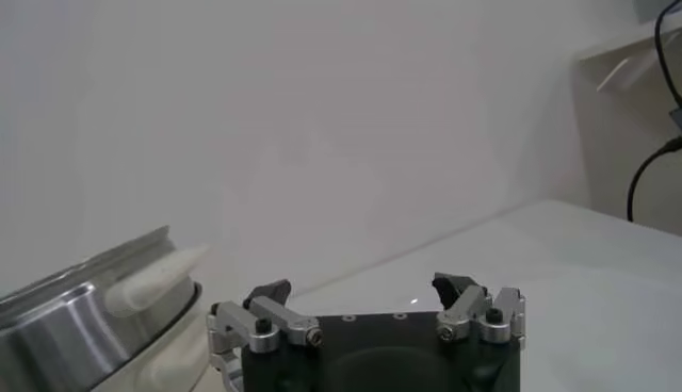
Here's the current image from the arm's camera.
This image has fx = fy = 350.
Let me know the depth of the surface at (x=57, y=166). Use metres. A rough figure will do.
0.60 m

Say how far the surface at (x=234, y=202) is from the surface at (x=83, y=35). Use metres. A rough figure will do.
0.35 m

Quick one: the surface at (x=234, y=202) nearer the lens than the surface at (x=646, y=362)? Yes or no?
No

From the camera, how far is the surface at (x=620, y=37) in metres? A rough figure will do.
0.47 m

